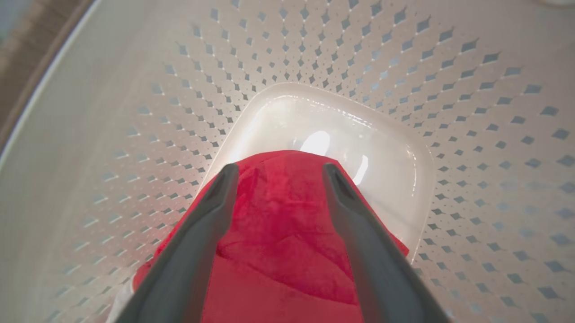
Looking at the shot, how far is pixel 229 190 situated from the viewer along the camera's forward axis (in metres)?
0.090

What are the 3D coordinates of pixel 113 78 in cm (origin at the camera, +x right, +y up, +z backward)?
(-8.2, 3.6, -10.0)

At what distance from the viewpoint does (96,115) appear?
0.099m

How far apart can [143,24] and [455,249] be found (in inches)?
8.41

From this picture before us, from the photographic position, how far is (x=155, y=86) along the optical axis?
0.122 meters

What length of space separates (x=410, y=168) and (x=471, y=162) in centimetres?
4.8

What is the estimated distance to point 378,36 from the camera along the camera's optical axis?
126 mm

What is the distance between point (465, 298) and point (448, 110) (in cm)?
11.2

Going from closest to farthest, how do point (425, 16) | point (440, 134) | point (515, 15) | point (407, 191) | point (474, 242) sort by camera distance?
point (515, 15) → point (425, 16) → point (474, 242) → point (440, 134) → point (407, 191)

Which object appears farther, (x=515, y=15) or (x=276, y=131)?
(x=276, y=131)

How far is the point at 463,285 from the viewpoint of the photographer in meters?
0.120

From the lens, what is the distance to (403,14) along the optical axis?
0.108 metres

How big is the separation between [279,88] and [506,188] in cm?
17.3

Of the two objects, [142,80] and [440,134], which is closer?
[142,80]

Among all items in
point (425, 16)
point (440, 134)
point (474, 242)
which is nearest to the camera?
point (425, 16)

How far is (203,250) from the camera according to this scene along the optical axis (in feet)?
0.226

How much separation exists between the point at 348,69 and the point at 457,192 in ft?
0.374

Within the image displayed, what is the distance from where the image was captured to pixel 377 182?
19.5 cm

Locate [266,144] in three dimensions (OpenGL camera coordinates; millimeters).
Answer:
(-20, 9, -209)

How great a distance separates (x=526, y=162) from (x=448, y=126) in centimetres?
4.8

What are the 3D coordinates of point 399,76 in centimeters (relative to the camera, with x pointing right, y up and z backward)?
(7.4, 5.3, -14.5)

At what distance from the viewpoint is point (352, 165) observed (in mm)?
201

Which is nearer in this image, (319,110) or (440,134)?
(440,134)
